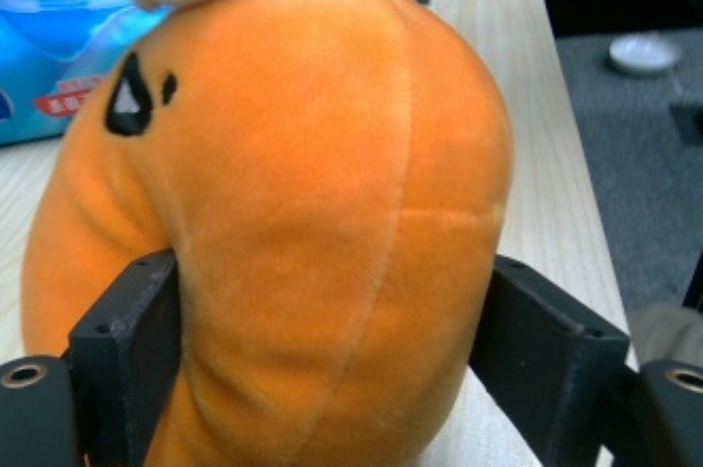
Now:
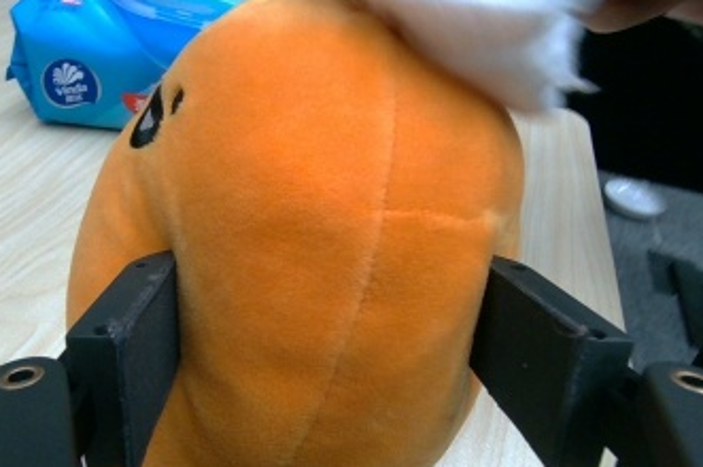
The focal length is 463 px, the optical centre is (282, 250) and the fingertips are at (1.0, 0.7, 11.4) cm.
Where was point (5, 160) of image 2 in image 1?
out of view
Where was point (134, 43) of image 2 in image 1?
[25, 44]
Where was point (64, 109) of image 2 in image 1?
out of view
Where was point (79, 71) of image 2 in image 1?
out of view
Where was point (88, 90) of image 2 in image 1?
out of view
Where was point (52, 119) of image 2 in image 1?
out of view
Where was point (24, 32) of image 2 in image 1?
out of view
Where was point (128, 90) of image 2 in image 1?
[37, 94]
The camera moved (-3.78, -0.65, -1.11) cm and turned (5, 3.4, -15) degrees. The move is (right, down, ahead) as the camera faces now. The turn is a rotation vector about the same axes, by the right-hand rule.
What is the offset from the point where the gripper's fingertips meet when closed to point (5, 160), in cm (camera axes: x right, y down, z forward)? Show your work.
Match in image 1: out of view, so can't triangulate
Estimated depth ~ 26.5 cm
Right of the camera ~ -16.0 cm
Down from the camera ~ -5.2 cm
Offset = (right, down, depth) - fingertips = (-16.0, -5.2, 26.5) - (1.0, 0.7, 11.4) = (-17.0, -5.9, 15.1) cm
If I closed now, would that point be between the fingertips? no
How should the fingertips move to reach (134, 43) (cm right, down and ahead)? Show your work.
Match in image 1: (25, 44)
Lens distortion: small
Without the rotation = (25, 44) rotated by (-5, -3.4, 15) degrees = (57, 23)
Parallax in x = 57 - 134 = -77 px
Pixels from centre = 57 - 282 = -225 px
Depth = (focal length * move right - pixels from centre * move ahead) / parallax = (463 * (-3.78) - (-225) * (-1.11)) / (-77) = (-1750.14 - 249.75) / (-77) = -1999.89 / (-77) = 26.0 cm
Right of the camera ~ -8.4 cm
Down from the camera ~ -11.8 cm
Offset = (right, down, depth) - fingertips = (-8.4, -11.8, 26.0) - (1.0, 0.7, 11.4) = (-9.4, -12.5, 14.6) cm
If I closed now, would that point be between the fingertips? no
